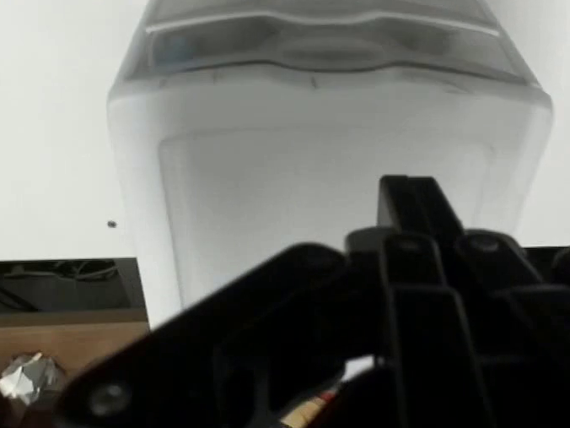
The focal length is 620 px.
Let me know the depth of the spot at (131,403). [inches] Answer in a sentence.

The depth of the spot at (131,403) is 3.3 in.

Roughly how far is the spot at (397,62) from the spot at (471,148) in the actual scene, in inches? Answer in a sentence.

The real-world distance between the spot at (397,62) and the spot at (471,148) is approximately 1.9 in.

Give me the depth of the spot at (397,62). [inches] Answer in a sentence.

The image puts the spot at (397,62) at a depth of 9.5 in.

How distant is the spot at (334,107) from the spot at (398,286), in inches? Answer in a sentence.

distance from the spot at (398,286) to the spot at (334,107) is roughly 5.7 in

